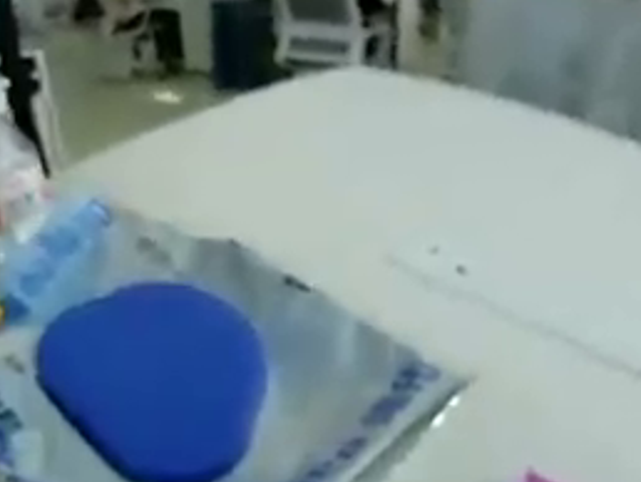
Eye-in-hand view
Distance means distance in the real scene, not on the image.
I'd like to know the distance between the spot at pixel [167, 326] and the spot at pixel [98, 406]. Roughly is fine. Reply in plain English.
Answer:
They're about 41 millimeters apart.
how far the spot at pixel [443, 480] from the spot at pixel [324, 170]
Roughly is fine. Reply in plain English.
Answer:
roughly 407 millimeters
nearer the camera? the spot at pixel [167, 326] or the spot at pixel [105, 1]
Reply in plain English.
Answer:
The spot at pixel [167, 326] is closer to the camera.
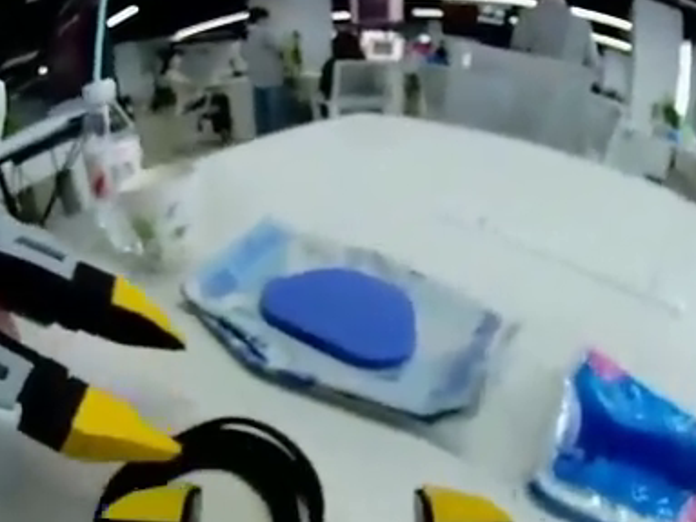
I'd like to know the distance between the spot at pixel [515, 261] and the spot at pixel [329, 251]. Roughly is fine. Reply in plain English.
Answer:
They're about 167 millimeters apart.
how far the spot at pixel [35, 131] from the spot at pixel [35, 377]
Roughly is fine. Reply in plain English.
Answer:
roughly 536 millimeters
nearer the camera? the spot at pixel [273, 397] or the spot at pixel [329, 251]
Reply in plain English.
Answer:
The spot at pixel [273, 397] is closer to the camera.
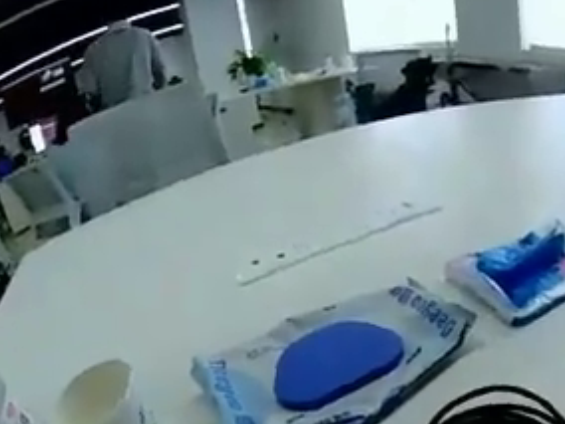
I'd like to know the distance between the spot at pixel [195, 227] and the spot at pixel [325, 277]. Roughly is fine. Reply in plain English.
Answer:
They're about 313 millimeters apart.
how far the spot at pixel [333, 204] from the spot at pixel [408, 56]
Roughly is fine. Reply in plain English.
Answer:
roughly 2496 millimeters
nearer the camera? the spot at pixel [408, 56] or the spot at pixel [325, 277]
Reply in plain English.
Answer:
The spot at pixel [325, 277] is closer to the camera.
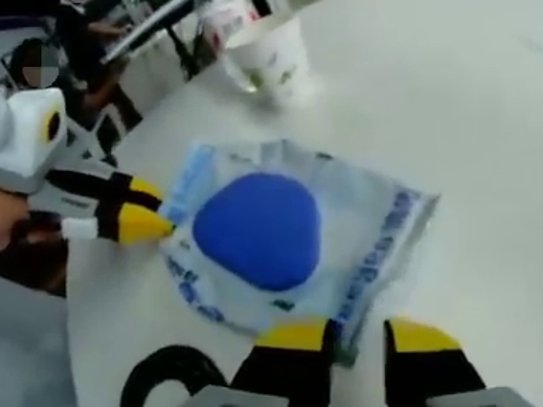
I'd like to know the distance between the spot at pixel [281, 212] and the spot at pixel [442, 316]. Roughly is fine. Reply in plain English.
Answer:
They're about 111 millimeters apart.
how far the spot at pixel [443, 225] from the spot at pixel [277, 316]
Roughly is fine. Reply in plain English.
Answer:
roughly 103 millimeters
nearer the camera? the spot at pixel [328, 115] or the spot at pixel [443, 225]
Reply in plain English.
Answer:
The spot at pixel [443, 225] is closer to the camera.
